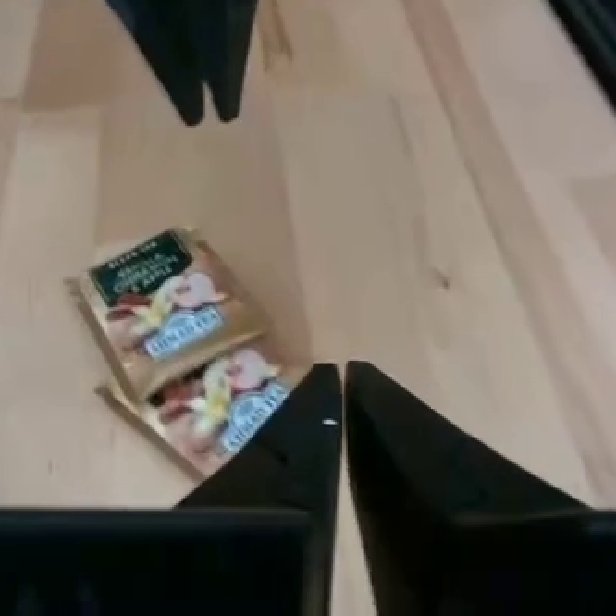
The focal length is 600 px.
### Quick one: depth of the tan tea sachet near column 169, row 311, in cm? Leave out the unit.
25.9

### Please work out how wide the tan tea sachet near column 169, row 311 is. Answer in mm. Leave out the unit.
63

